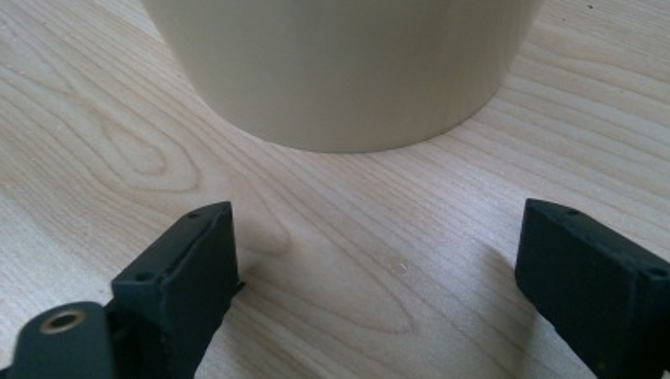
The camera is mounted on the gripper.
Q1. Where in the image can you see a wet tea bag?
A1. No wet tea bag in view

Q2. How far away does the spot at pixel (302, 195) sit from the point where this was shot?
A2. 11.5cm

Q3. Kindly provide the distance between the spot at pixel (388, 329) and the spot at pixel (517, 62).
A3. 11.2cm

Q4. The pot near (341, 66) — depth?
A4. 9.1cm

